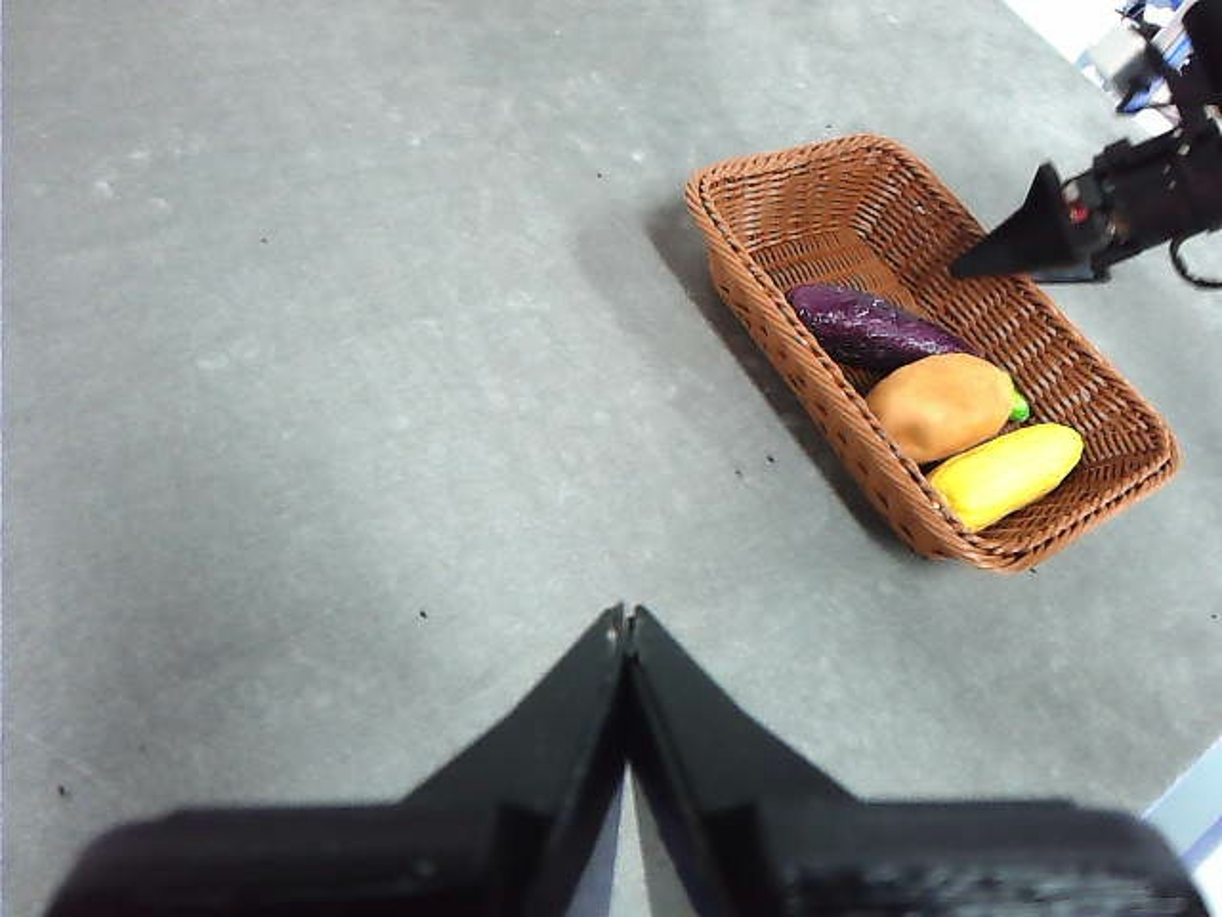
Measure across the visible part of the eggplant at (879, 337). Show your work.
Actual span: about 4.2 cm
Edges: (872, 370), (888, 301)
Span in pixels = sqrt((888 - 872)^2 + (370 - 301)^2) = 71 px
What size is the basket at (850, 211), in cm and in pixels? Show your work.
Actual span: about 29.1 cm
Edges: (762, 155), (1078, 535)
Span in pixels = sqrt((1078 - 762)^2 + (535 - 155)^2) = 494 px
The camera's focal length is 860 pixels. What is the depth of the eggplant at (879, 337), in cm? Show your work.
Depth = focal length * actual span / span in pixels = 860 * 4.2 / 71 = 50.9 cm
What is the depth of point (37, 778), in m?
0.319
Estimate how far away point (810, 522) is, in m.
0.477
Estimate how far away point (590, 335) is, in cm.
51.1
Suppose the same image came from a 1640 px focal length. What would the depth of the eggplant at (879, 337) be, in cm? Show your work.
Depth = focal length * actual span / span in pixels = 1640 * 4.2 / 71 = 97.0 cm
